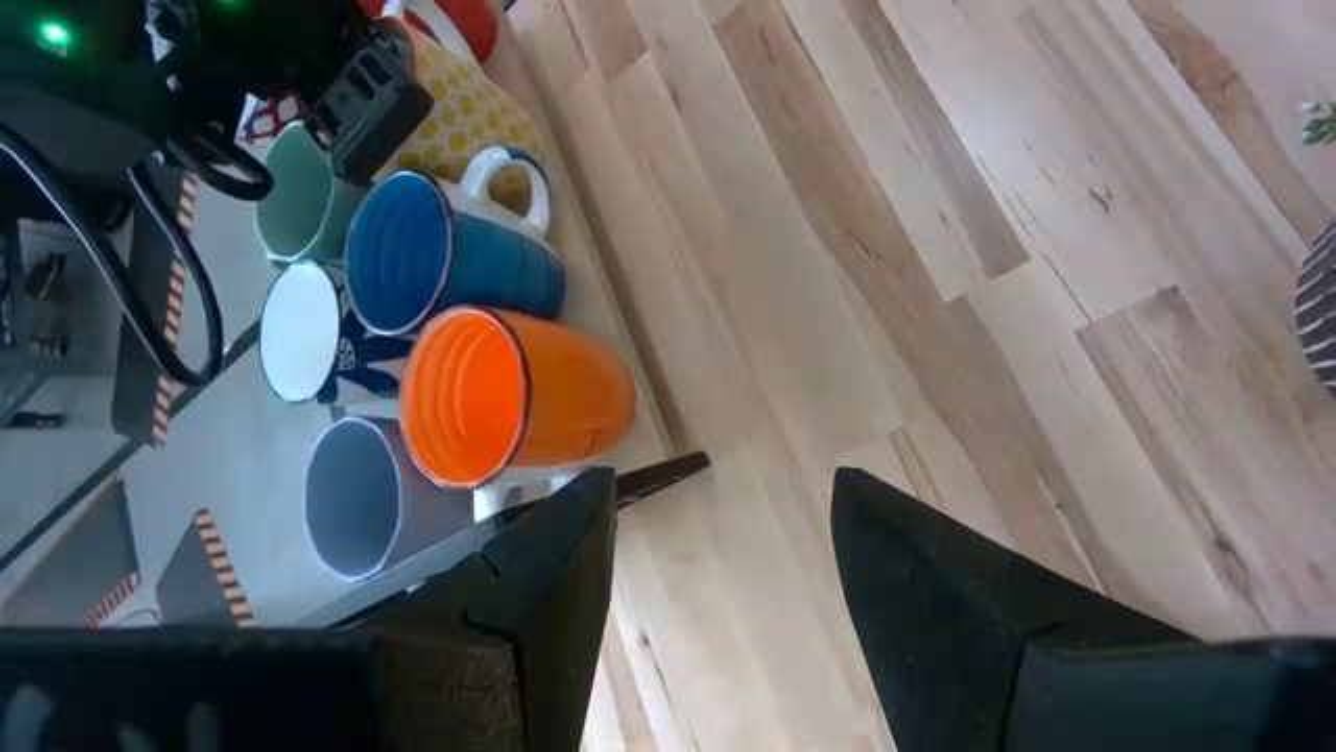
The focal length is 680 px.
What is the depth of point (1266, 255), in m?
0.28
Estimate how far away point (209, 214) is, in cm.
209.2
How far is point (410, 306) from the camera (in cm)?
36.9
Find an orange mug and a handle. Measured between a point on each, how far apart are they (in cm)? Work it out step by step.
Orange mug: pixel (527, 435), depth ≈ 29.9 cm
Handle: pixel (497, 157), depth ≈ 35.0 cm
Difference in the image plane ≈ 14.2 cm
Depth difference = 35.0 - 29.9 = 5.1 cm
Distance = √(difference in the image plane² + depth difference²) = √(14.2² + 5.1²) = 15.1 cm
